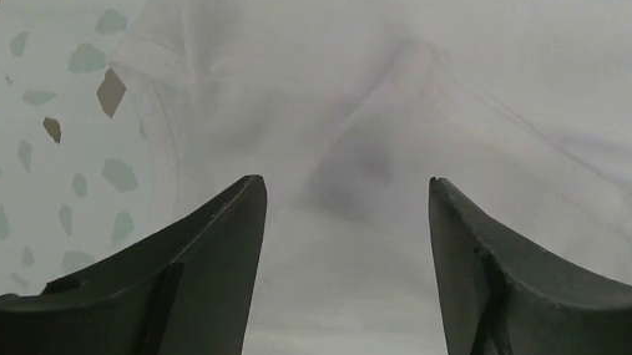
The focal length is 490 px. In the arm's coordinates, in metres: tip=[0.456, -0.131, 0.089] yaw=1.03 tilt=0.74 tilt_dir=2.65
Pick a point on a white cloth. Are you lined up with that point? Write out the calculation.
White cloth: at (592, 115)
Spot straight below the gripper: (358, 145)
Error right in the picture ≈ 0.105 m
Error up in the picture ≈ 0.014 m
Picture right, in the arm's axes = (cos(yaw), sin(yaw)) = (cos(1.03), sin(1.03)) = (0.515, 0.857)
Picture up, in the arm's axes = (-sin(yaw), cos(yaw)) = (-0.857, 0.515)
Move = error right · picture right + error up · picture up = 0.105 · (0.515, 0.857) + 0.014 · (-0.857, 0.515) = (0.042, 0.097) m
Target = tip + move = (0.456, -0.131) + (0.042, 0.097) = (0.498, -0.034) m
Length of the move = √(0.042² + 0.097²) = 0.106 m
Lined up (within 0.02 m)? 0.106 ≥ 0.02, so no
